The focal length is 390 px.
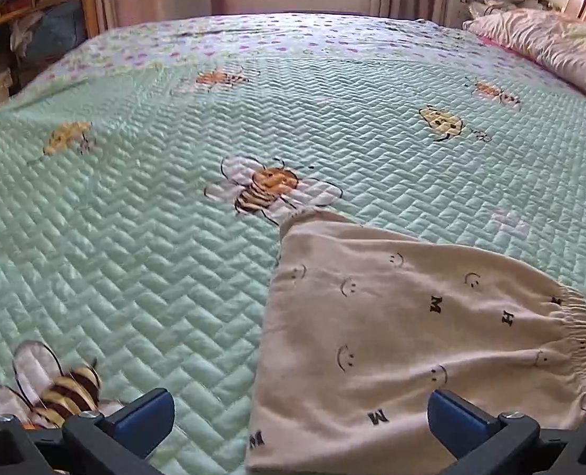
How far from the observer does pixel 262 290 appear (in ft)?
0.974

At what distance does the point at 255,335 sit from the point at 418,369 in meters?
0.112

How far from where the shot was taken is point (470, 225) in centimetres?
36.8

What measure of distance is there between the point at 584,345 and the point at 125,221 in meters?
0.413

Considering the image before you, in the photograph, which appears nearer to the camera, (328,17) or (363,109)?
(363,109)

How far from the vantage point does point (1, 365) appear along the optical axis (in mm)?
232

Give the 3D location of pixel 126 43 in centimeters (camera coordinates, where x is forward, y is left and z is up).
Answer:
(105.7, 51.9, 63.3)

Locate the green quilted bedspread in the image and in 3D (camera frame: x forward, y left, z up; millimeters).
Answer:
(128, 250), at (333, 148, -8)

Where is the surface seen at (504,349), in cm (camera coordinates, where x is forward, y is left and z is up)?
(22.6, -14.1, -7.0)

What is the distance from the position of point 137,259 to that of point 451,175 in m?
0.357

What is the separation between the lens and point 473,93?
0.717 metres

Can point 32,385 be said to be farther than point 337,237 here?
No

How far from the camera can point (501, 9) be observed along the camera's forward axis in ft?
5.537

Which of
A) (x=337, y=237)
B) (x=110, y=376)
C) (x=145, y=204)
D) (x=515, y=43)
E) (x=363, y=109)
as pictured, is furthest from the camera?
(x=515, y=43)

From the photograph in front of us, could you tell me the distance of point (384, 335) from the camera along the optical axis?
23.7 centimetres

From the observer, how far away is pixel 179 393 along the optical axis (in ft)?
0.745

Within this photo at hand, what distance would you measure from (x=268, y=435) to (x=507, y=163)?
482 mm

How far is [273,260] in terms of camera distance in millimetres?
323
